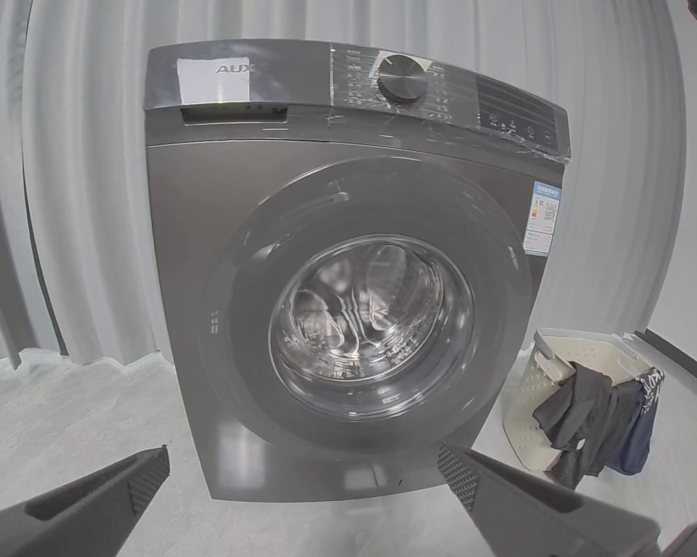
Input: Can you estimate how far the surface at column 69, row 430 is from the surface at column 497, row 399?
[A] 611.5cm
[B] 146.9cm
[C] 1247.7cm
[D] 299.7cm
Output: [B]
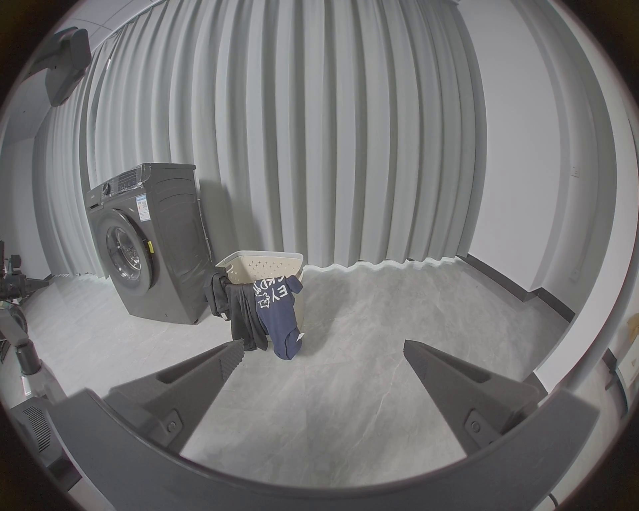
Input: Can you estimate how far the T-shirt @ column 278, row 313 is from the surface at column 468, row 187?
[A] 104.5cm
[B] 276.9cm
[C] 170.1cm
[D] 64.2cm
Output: [C]
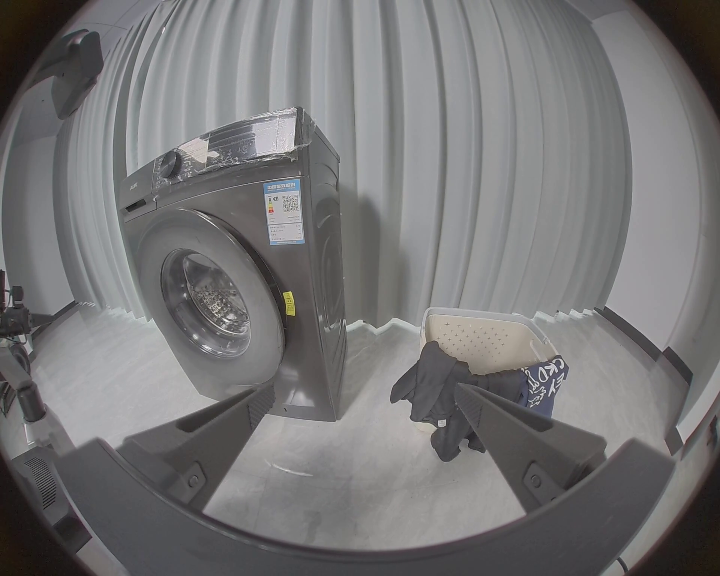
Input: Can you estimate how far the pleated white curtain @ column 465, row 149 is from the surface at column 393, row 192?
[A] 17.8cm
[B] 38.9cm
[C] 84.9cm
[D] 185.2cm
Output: [B]
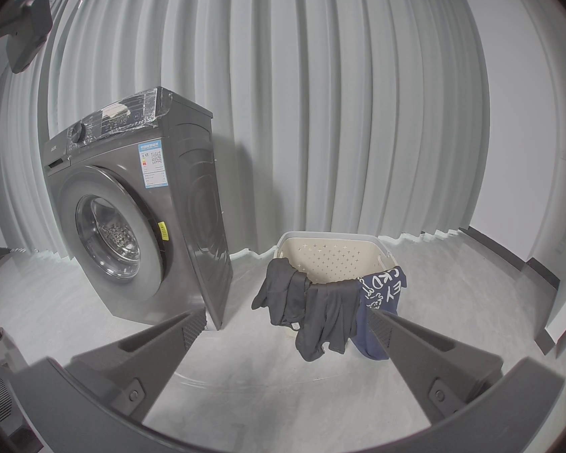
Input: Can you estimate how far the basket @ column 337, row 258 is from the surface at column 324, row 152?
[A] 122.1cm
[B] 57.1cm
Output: [B]
